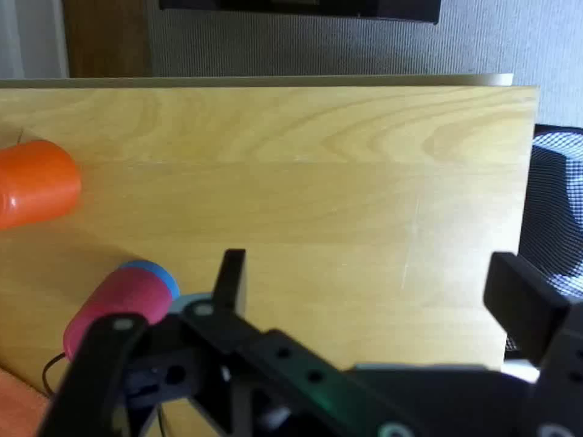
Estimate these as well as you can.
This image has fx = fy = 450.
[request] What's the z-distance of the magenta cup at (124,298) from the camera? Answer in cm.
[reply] around 37.7 cm
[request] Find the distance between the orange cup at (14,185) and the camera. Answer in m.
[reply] around 0.347 m
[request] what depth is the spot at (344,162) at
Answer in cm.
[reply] around 40.9 cm
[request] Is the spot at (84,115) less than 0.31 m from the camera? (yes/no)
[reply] no
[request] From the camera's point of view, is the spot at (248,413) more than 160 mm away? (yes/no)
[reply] no
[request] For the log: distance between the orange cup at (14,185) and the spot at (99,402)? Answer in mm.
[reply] around 328 mm
